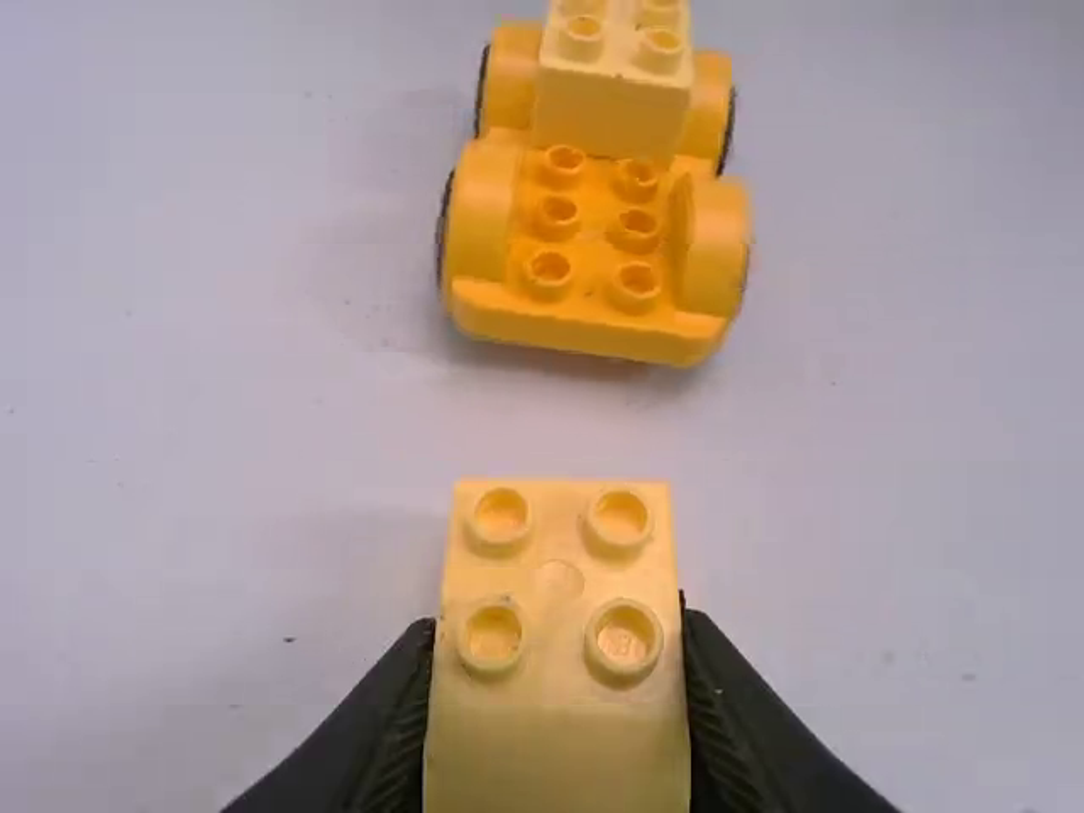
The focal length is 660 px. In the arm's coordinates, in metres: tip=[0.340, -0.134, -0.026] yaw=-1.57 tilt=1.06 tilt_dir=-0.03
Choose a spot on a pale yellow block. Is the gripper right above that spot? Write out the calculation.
Pale yellow block: at (561, 586)
Where the gripper would land: (559, 652)
Error right in the image ~ -0.001 m
Error up in the image ~ 0.006 m
Image right, in the arm's axes = (cos(yaw), sin(yaw)) = (cos(-1.57), sin(-1.57)) = (0.001, -1.000)
Image up, in the arm's axes = (-sin(yaw), cos(yaw)) = (1.000, 0.001)
Move = error right * image right + error up * image up = -0.001 * (0.001, -1.000) + 0.006 * (1.000, 0.001) = (0.006, 0.001) m
Target = tip + move = (0.340, -0.134) + (0.006, 0.001) = (0.346, -0.133) m
Distance to move = sqrt(0.006**2 + 0.001**2) = 0.006 m
Lined up (within 0.02 m)? 0.006 < 0.02, so yes
